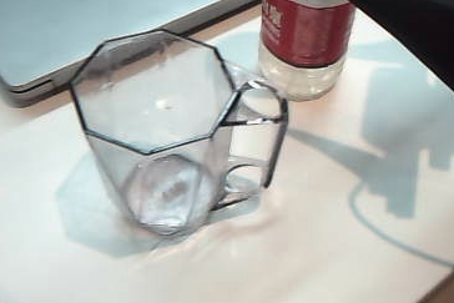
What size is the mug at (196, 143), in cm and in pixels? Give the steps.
Actual size ≈ 11.3 cm
Edge pixels: (142, 34), (227, 205)
Apparent size = √((227 - 142)² + (205 - 34)²) = 191 px
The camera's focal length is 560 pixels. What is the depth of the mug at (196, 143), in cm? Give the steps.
Depth = focal length · actual size / apparent size = 560 · 11.3 / 191 = 33.1 cm
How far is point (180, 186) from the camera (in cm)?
29.3
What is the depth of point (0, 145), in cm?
36.9
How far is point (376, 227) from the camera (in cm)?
36.0
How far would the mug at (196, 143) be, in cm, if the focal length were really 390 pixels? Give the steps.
Depth = focal length · actual size / apparent size = 390 · 11.3 / 191 = 23.1 cm
